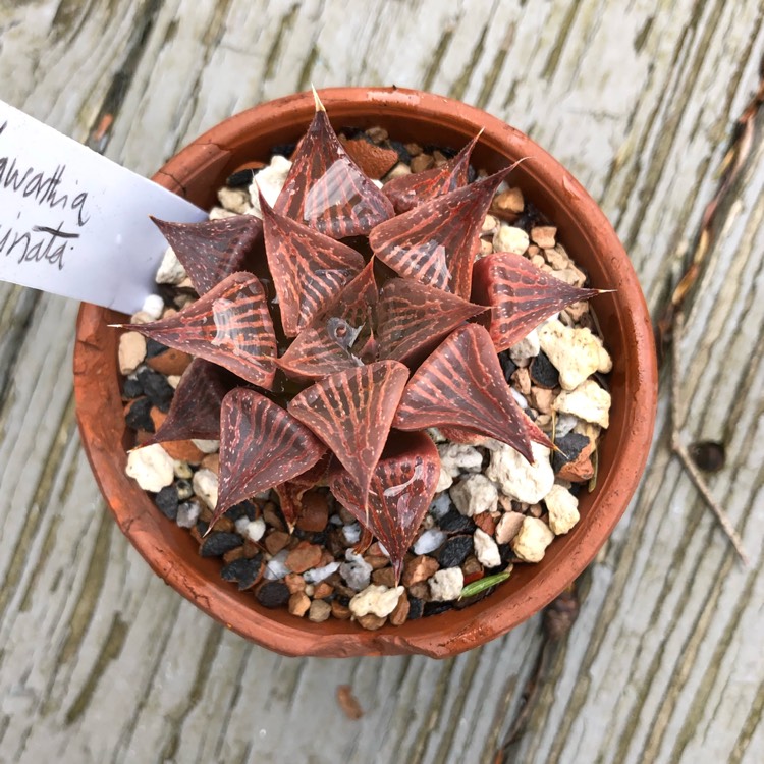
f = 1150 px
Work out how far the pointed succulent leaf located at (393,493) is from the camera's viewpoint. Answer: approximately 6.0 inches
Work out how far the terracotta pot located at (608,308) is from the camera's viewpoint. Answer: approximately 7.2 inches
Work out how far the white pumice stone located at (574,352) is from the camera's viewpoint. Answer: approximately 7.1 inches
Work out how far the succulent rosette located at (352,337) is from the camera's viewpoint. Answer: approximately 6.4 inches
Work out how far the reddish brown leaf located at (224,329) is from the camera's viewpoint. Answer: approximately 5.9 inches
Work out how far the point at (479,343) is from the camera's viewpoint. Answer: approximately 5.8 inches
